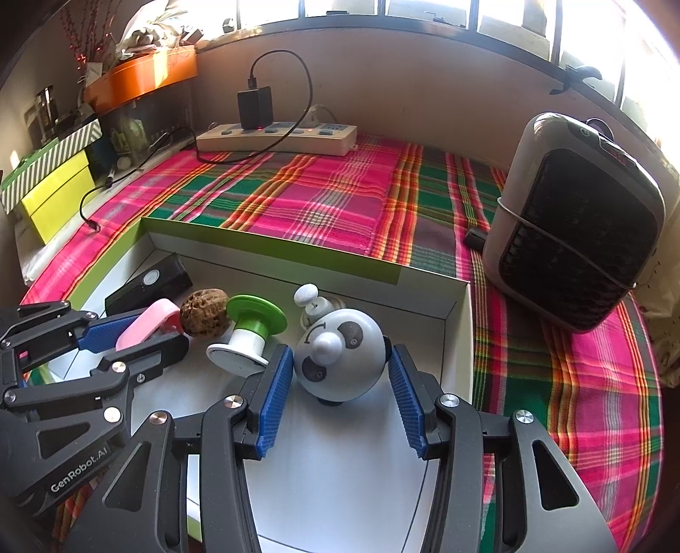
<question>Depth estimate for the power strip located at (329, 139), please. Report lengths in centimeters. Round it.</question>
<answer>It's about 29 cm away.</answer>
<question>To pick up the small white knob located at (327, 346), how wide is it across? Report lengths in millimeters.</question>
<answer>About 13 mm.</answer>
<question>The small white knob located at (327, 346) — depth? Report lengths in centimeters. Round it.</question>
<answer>Maybe 11 cm.</answer>
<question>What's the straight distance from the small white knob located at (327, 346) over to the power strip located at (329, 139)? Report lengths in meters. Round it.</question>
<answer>0.28 m or so.</answer>
